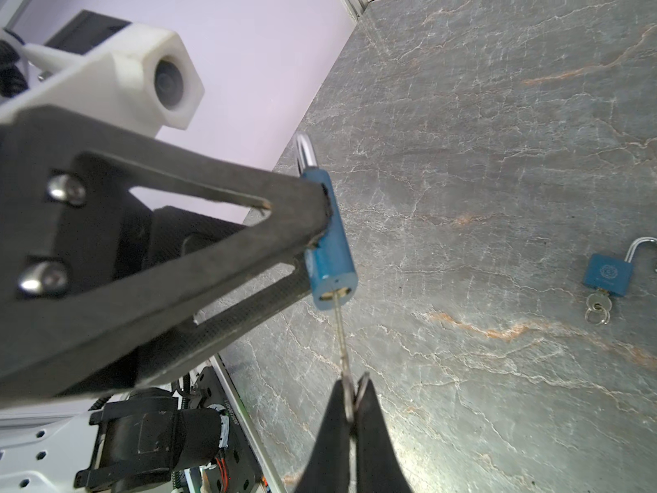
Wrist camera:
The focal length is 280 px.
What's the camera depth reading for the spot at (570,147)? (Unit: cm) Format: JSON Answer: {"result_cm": 24.4}
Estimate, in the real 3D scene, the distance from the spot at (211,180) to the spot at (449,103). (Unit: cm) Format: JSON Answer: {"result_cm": 37.3}
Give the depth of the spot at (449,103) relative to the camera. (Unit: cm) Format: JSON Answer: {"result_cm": 35.3}
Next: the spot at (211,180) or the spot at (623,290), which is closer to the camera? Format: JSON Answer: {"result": "spot at (211,180)"}
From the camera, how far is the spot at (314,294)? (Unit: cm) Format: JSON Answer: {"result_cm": 9.1}
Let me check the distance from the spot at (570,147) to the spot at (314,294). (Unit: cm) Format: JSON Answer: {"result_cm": 30.1}
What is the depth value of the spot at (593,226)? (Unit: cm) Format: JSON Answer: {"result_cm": 21.6}
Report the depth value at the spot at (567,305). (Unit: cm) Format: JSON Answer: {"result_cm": 21.1}
